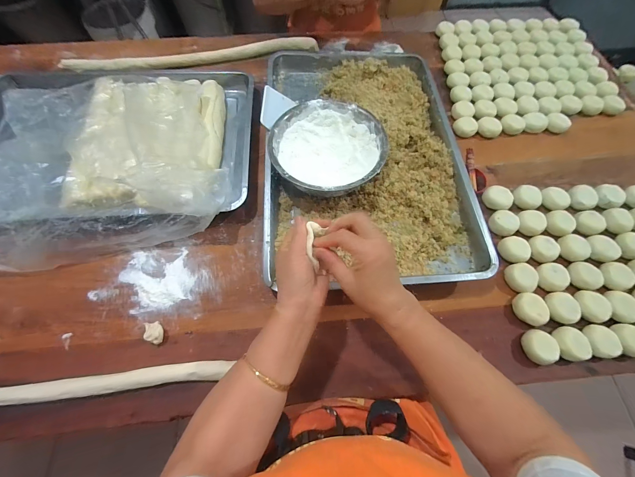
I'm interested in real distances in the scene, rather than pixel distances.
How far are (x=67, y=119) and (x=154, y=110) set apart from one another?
0.228m

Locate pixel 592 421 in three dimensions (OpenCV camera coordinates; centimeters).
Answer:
(99.5, 66.0, 97.9)

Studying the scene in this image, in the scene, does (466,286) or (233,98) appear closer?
(466,286)

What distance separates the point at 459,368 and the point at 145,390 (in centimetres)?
45.8

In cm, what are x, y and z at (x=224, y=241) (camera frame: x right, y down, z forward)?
(-17.9, 0.6, 52.2)

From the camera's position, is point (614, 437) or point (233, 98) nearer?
point (233, 98)

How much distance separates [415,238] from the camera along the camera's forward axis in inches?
19.77

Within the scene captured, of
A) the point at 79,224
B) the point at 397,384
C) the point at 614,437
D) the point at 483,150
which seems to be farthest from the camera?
the point at 614,437

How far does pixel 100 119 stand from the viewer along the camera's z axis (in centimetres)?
58.3

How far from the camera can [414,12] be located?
1762 mm

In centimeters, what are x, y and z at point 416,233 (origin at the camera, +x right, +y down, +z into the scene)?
(18.6, -1.0, 51.1)

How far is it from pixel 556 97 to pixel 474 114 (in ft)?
0.702

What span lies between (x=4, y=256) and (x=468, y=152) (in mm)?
927

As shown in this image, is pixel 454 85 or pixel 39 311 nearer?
pixel 39 311

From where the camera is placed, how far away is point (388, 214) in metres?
0.536

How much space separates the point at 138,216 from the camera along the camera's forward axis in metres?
0.486

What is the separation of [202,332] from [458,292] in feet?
1.497

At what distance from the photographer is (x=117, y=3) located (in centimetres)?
106.3

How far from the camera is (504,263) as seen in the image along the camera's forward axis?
508 mm

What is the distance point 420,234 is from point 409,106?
1.049 feet

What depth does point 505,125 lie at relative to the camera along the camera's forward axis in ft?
2.046

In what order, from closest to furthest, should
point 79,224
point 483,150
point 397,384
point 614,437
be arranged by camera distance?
point 397,384 < point 79,224 < point 483,150 < point 614,437

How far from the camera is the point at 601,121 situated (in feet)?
2.133
